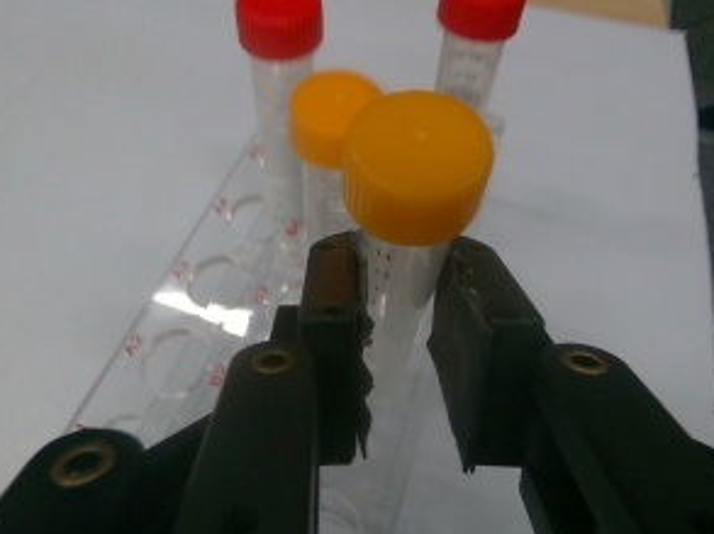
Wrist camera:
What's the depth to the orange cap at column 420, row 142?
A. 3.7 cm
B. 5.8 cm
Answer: B.
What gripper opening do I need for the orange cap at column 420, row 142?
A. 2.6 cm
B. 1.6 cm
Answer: B.
